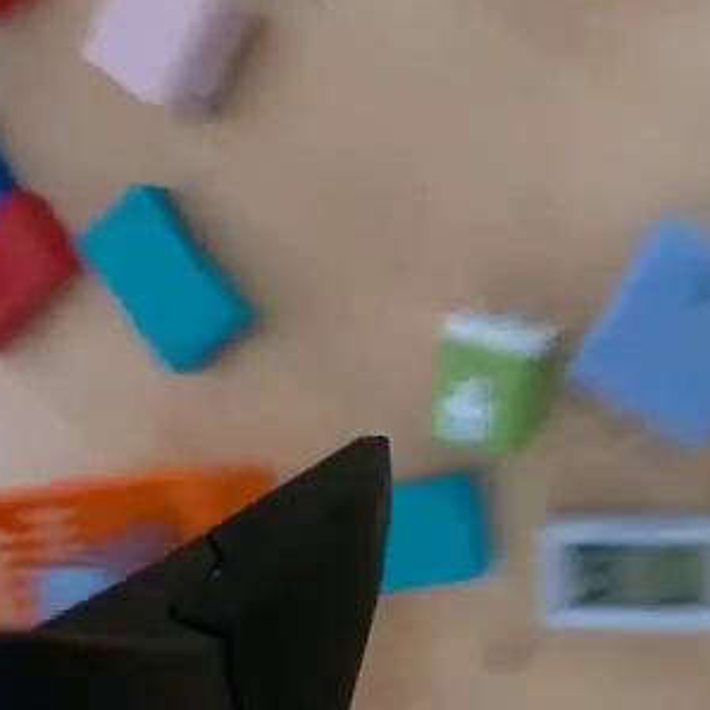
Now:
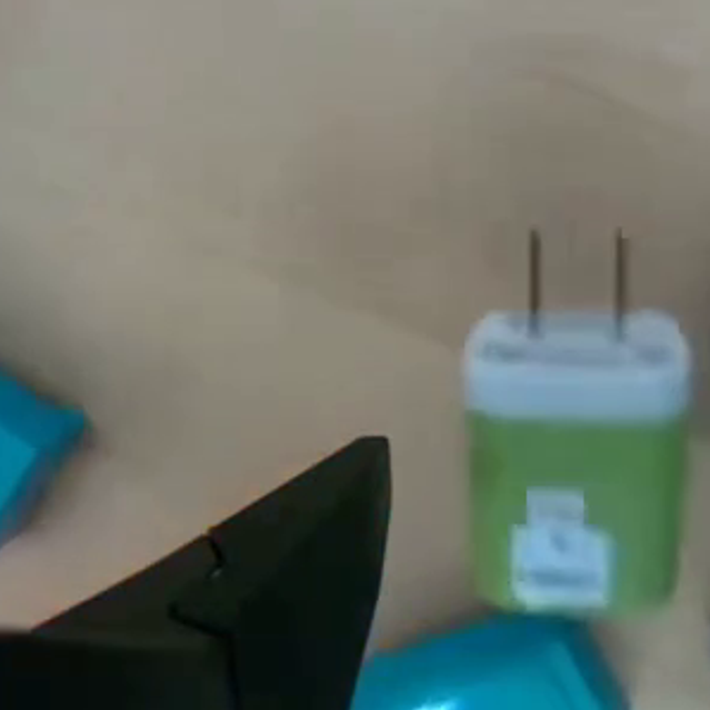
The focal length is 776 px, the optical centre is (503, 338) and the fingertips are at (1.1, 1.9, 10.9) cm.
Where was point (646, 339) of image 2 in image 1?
[534, 325]
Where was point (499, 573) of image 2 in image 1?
[437, 417]
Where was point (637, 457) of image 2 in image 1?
[513, 370]
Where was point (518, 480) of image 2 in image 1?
[455, 373]
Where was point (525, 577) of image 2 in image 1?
[449, 420]
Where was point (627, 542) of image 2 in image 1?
[505, 407]
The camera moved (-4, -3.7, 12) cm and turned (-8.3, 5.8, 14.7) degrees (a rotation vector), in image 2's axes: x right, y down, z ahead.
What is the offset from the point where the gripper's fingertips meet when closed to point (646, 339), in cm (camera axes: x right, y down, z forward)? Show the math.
Same point in image 1: (534, 325)
Lens distortion: small
With the camera's turn undone = (534, 325) rotated by (8.3, -5.8, -14.7) degrees = (437, 215)
Shift in x = 437 − 646 = -209 px
Pixels from centre = 437 − 503 = -66 px
Depth = (focal length × move right − pixels from centre × move ahead) ÷ shift = (776 × (-4) − (-66) × 12) ÷ (-209) = (-3104 − (-792)) ÷ (-209) = -2312 ÷ (-209) = 11.1 cm
Right of the camera = (x − centre x) × depth ÷ focal length = (646 − 503) × 11.1 ÷ 776 = 2.0 cm
Down from the camera = (y − centre y) × depth ÷ focal length = (339 − 338) × 11.1 ÷ 776 = 0.0 cm
Offset = (right, down, depth) − fingertips = (2.0, 0.0, 11.1) − (1.1, 1.9, 10.9) = (0.9, -1.9, 0.2) cm
Between the fingers? maybe
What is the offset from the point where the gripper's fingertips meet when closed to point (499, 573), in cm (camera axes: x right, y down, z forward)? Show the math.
Same point in image 1: (437, 417)
Lens distortion: small
With the camera's turn undone = (437, 417) rotated by (8.3, -5.8, -14.7) degrees = (366, 330)
Shift in y = 330 − 573 = -243 px
Pixels from centre = 330 − 338 = -8 px
Depth = (focal length × move down − pixels from centre × move ahead) ÷ shift = (776 × (-3.7) − (-8) × 12) ÷ (-243) = (-2871.2 − (-96)) ÷ (-243) = -2775.2 ÷ (-243) = 11.4 cm
Right of the camera = (x − centre x) × depth ÷ focal length = (499 − 503) × 11.4 ÷ 776 = -0.1 cm
Down from the camera = (y − centre y) × depth ÷ focal length = (573 − 338) × 11.4 ÷ 776 = 3.5 cm
Offset = (right, down, depth) − fingertips = (-0.1, 3.5, 11.4) − (1.1, 1.9, 10.9) = (-1.2, 1.6, 0.5) cm
Between the fingers? maybe
